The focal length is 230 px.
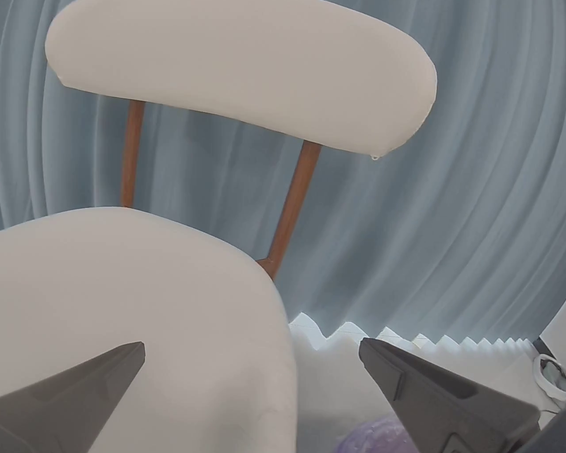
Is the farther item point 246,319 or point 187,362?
point 246,319

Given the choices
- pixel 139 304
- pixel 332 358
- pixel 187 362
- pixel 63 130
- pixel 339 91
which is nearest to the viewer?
pixel 187 362

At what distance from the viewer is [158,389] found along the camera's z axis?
0.436 feet

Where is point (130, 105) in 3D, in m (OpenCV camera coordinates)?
(-0.254, -0.212, 0.312)

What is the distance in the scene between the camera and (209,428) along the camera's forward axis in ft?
0.41

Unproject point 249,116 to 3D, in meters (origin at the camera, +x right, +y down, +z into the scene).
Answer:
(-0.038, -0.137, 0.265)

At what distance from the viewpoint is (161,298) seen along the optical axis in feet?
0.68

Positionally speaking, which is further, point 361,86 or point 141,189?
point 141,189

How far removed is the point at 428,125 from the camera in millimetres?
509

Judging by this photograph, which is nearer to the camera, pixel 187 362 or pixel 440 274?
pixel 187 362

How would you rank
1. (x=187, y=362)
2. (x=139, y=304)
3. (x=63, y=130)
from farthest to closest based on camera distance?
1. (x=63, y=130)
2. (x=139, y=304)
3. (x=187, y=362)

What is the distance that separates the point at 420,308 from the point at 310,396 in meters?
0.57

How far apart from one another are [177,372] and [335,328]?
699 mm

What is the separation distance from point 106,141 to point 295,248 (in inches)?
21.38

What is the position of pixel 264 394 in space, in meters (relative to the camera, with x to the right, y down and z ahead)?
(-0.012, 0.140, 0.164)

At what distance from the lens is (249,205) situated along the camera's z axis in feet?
1.73

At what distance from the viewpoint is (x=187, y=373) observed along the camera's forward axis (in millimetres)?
155

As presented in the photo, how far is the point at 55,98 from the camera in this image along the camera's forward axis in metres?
0.32

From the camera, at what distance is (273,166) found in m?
0.48

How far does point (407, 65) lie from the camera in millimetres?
189

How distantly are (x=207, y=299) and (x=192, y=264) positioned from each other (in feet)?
0.19

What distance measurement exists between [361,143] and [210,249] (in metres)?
0.23

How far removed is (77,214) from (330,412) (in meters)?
0.78
